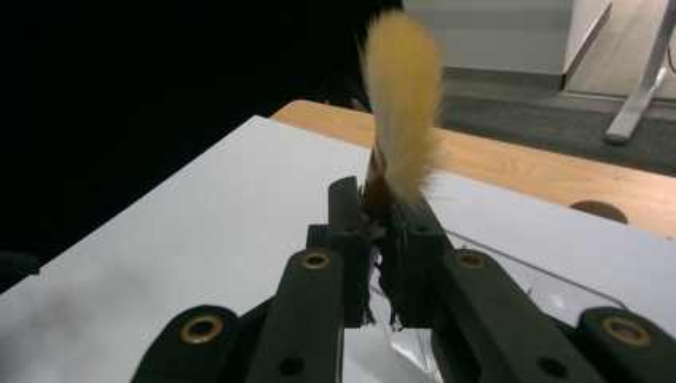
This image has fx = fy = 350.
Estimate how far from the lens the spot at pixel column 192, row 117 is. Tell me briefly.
Looks like 39.3 inches.

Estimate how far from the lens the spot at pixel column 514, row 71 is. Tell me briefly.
Looks like 66.5 inches.

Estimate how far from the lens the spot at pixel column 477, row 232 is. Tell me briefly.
Looks like 13.4 inches.

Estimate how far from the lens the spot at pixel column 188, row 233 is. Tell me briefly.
Looks like 17.9 inches.

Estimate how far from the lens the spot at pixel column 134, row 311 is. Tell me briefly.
Looks like 15.1 inches.

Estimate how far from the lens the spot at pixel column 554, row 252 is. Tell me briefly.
Looks like 11.9 inches.

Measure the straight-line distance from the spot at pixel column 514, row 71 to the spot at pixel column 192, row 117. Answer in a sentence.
I get 59.3 inches.

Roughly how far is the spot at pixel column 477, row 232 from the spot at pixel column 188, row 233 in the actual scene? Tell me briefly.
13.9 inches or so.

